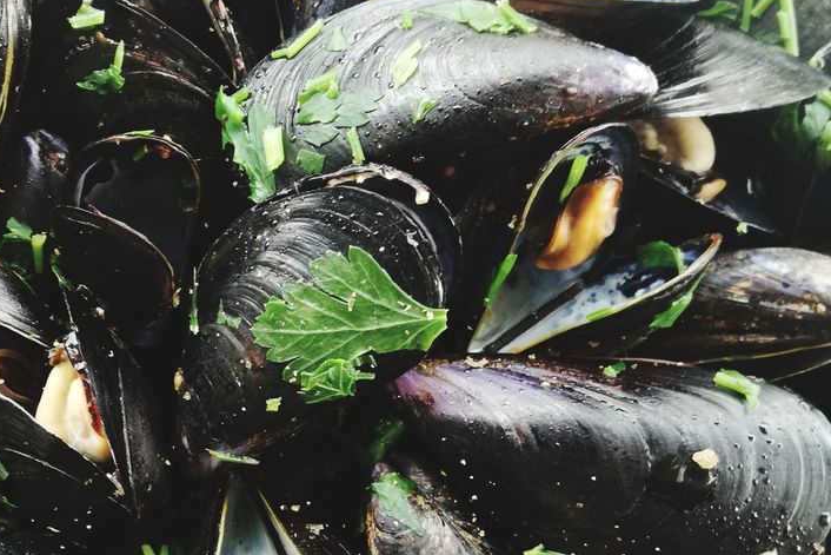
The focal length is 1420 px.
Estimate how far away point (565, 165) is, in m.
0.221
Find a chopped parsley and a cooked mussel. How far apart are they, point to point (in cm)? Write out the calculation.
Chopped parsley: pixel (341, 323), depth ~ 21.0 cm
Cooked mussel: pixel (437, 87), depth ~ 21.8 cm
Gap in the image plane ~ 4.0 cm
Depth gap = 21.8 - 21.0 = 0.8 cm
Total distance = sqrt(gap in the image plane**2 + depth gap**2) = sqrt(4.0**2 + 0.8**2) = 4.1 cm
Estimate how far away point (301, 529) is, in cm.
22.0
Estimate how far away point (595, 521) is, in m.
0.222
